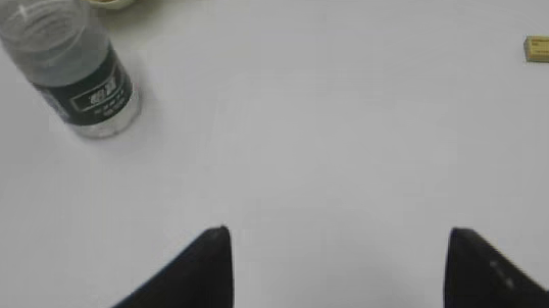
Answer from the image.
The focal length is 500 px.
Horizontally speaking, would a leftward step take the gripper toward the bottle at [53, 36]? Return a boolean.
True

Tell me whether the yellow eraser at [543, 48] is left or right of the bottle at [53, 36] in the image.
Right

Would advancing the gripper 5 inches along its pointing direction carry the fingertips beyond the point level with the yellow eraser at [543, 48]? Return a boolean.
False

